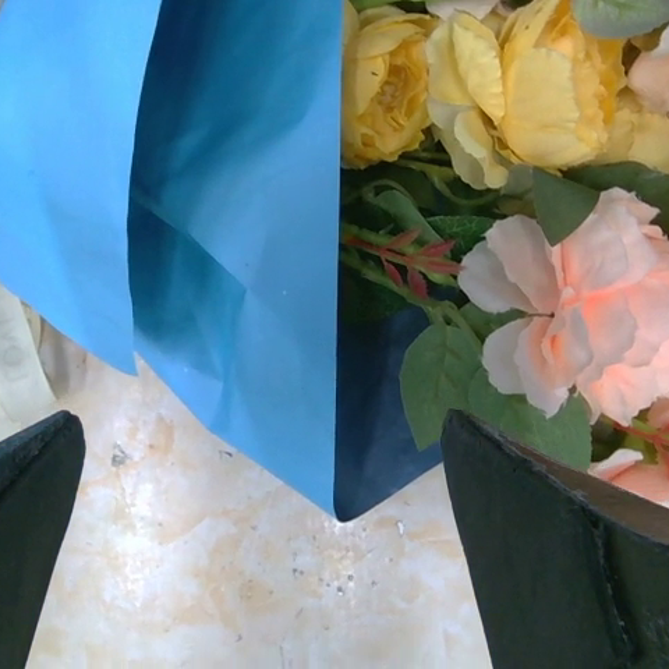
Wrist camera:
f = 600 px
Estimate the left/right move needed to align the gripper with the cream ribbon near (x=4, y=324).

Something like 0.124 m left.

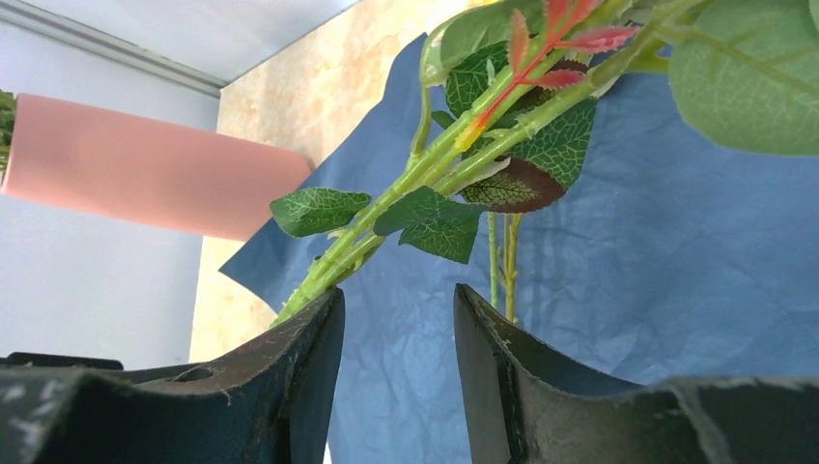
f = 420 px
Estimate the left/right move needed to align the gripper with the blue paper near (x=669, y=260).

Something like 0.157 m right.

